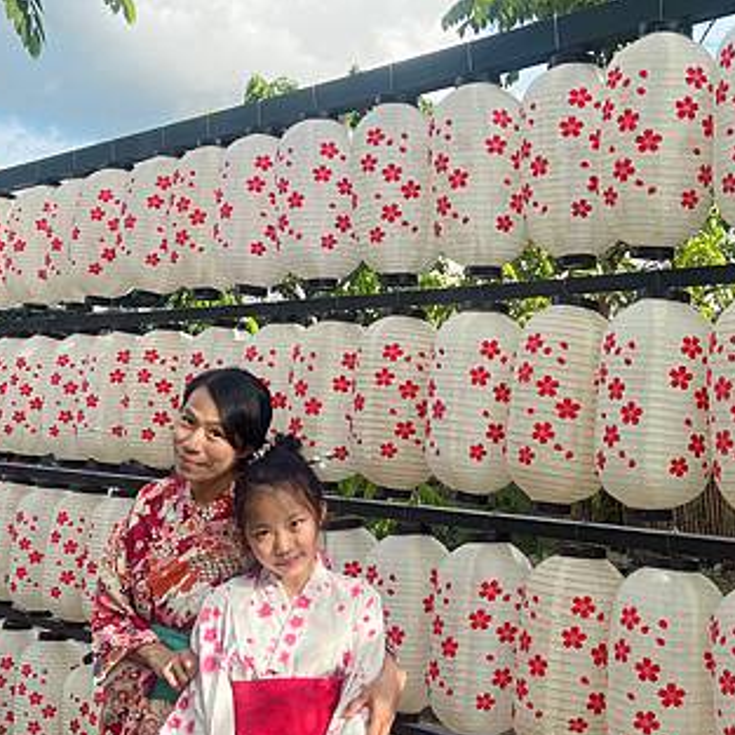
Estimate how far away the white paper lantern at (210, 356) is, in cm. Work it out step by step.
Endpoints: (246, 331), (181, 399)
Actual span ≈ 31.0 cm
Span in pixels = √((246 - 181)² + (399 - 331)²) = 94 px
Focal length ≈ 1310 px
Distance = focal length × actual span / span in pixels = 1310 × 31.0 / 94 = 432.0 cm
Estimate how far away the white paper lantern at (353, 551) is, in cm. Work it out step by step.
Endpoints: (352, 518), (352, 577)
Actual span ≈ 17.2 cm
Span in pixels = 577 - 518 = 59 px
Distance = focal length × actual span / span in pixels = 1310 × 17.2 / 59 = 381.9 cm
